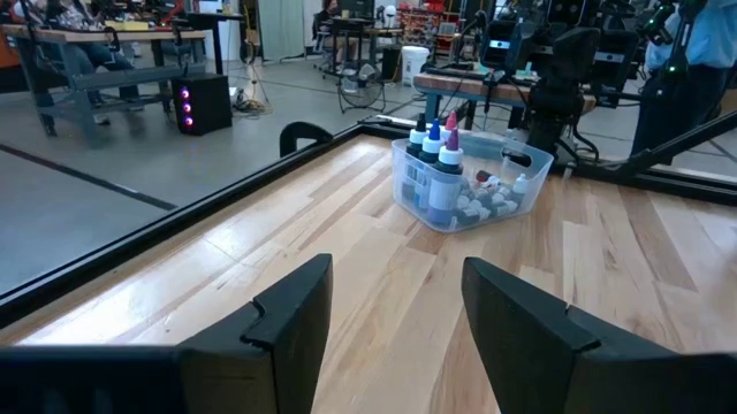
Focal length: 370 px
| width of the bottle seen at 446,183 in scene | 3.3 cm |
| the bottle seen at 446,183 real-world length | 11.7 cm |
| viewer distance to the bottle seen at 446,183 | 44.5 cm |
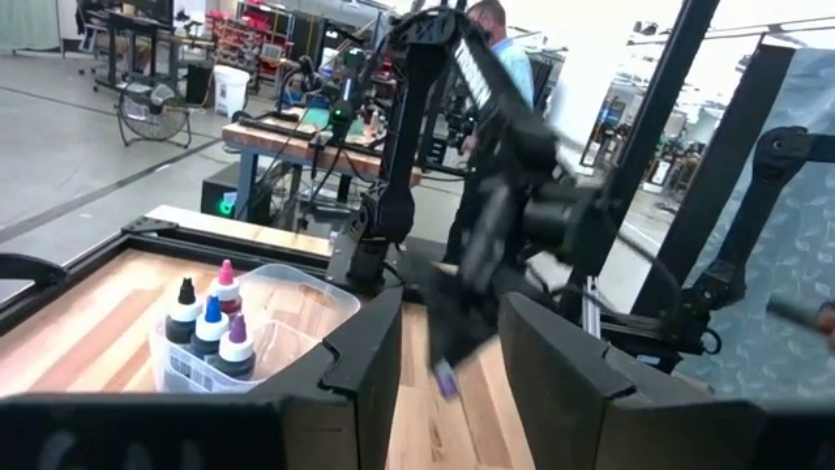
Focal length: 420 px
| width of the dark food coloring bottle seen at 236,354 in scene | 2.9 cm |
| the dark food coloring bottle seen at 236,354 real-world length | 4.4 cm |
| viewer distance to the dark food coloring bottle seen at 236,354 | 36.2 cm |
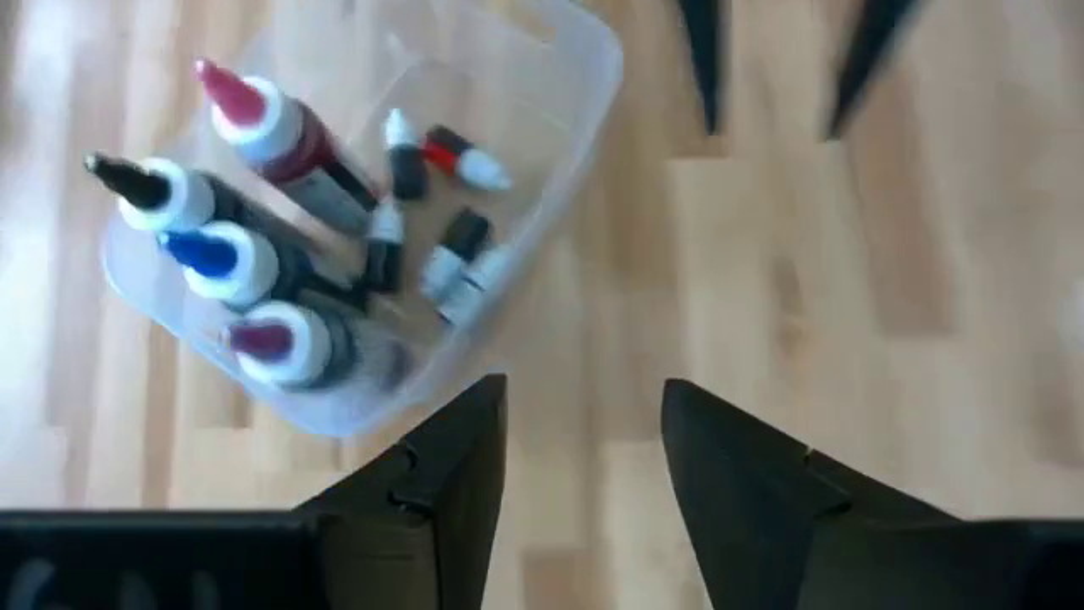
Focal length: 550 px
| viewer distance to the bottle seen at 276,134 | 20.0 cm |
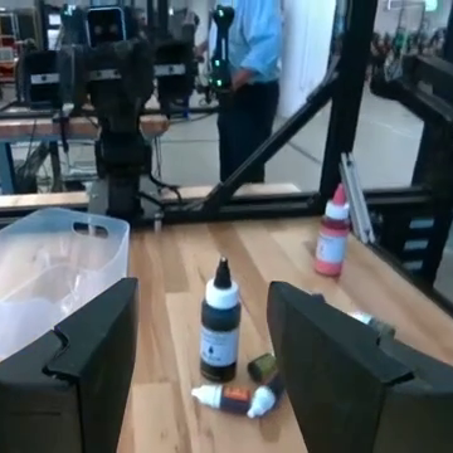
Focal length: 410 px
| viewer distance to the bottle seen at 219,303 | 34.4 cm |
